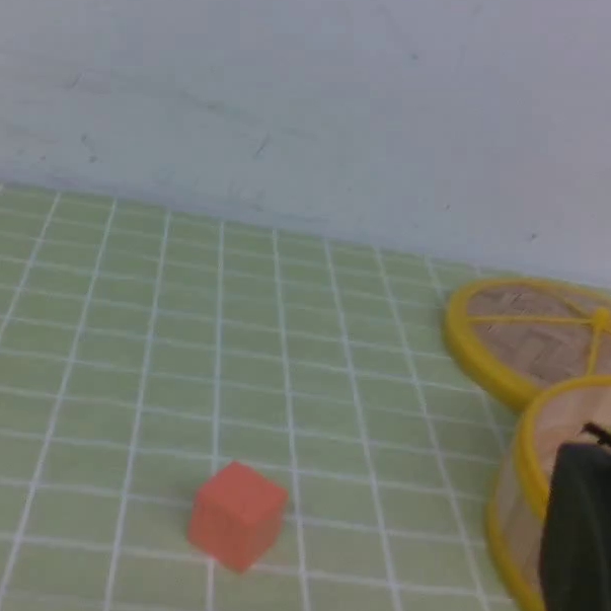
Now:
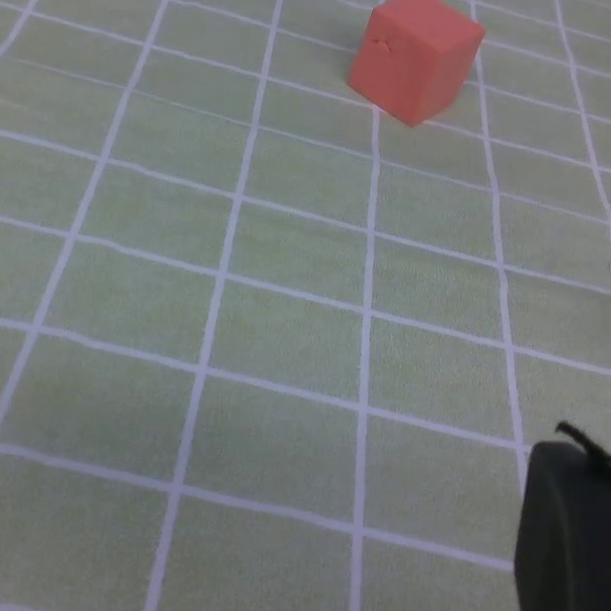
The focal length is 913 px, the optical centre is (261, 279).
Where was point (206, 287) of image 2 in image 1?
out of view
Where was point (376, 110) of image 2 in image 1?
[211, 563]
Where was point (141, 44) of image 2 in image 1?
[12, 538]
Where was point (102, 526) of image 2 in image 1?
out of view
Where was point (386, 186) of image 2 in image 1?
out of view
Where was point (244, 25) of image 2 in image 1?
[100, 498]
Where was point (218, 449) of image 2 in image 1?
out of view
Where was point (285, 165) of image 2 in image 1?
out of view
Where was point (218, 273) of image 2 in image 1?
out of view
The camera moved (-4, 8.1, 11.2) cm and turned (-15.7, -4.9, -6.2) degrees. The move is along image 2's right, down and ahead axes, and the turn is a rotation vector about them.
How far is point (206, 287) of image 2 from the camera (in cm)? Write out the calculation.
In image 1: out of view, so can't triangulate
Depth ≈ 28.1 cm
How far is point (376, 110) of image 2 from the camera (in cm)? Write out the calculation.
In image 1: (211, 563)
Lens distortion: small
Without the rotation = (211, 563) rotated by (15.7, 4.9, 6.2) degrees = (274, 302)
Disparity in y = 302 - 110 = 192 px
Pixels from centre = 302 - 279 = 23 px
Depth = (focal length * move down - pixels from centre * move ahead) / disparity = (913 * 8.1 - 23 * 11.2) / 192 = (7395.3 - 257.6) / 192 = 7137.7 / 192 = 37.2 cm
